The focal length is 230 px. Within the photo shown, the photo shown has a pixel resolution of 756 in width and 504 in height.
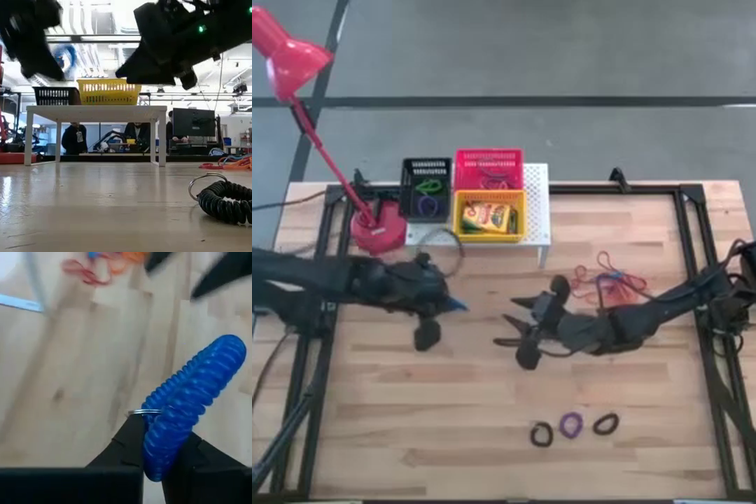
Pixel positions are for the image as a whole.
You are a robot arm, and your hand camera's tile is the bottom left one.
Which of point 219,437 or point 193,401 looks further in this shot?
point 219,437

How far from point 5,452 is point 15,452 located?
0.010 m

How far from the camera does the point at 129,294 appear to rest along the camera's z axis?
34.5 cm

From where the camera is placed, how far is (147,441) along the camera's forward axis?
2.89 inches

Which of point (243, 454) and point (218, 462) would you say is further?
point (243, 454)

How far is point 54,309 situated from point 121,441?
290mm

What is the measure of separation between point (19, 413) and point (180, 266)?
34.0cm

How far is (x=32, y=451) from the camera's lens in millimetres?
231

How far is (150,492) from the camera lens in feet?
0.727

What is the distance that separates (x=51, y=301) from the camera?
32.6cm

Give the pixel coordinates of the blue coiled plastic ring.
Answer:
[191, 403]

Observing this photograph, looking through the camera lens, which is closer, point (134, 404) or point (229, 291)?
point (134, 404)

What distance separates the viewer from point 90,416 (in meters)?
0.253

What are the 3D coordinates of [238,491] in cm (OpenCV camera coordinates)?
(1.9, 1.9, 3.8)

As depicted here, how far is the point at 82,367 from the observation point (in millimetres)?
280

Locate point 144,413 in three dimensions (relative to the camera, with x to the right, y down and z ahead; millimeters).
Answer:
(8, 15, 97)

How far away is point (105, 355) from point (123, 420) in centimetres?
8.9

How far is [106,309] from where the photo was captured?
32.7cm
